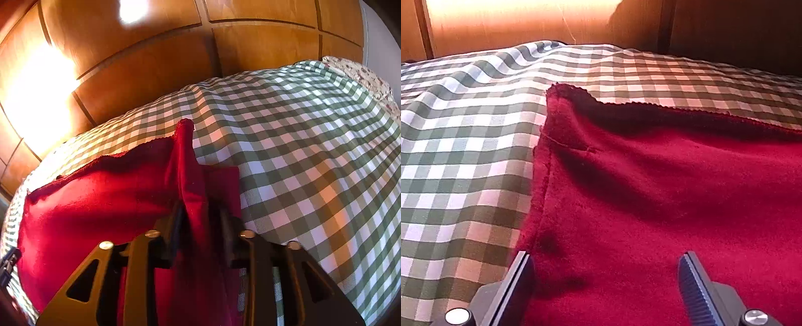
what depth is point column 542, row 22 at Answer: 0.438 meters.
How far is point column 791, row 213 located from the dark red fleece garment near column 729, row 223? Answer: 0.044 meters.
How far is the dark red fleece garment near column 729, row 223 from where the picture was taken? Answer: 0.156 meters.
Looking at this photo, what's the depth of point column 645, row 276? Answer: 0.135 meters.
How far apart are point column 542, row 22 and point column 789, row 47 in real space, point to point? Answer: 0.417 meters.
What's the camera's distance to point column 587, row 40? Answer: 0.457 meters.
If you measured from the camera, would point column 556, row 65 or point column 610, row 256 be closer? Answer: Point column 610, row 256.
